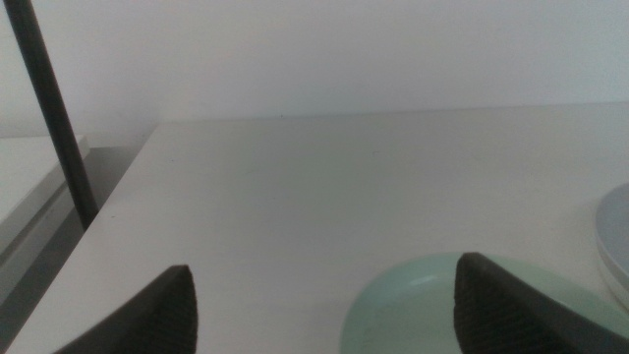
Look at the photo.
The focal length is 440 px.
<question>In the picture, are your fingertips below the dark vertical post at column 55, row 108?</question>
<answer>yes</answer>
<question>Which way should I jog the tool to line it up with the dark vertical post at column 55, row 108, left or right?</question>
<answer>left</answer>
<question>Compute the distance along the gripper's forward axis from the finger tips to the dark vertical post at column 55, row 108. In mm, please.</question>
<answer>271 mm</answer>
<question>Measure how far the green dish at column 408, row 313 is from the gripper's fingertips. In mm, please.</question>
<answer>212 mm</answer>
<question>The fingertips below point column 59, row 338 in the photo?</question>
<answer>no</answer>
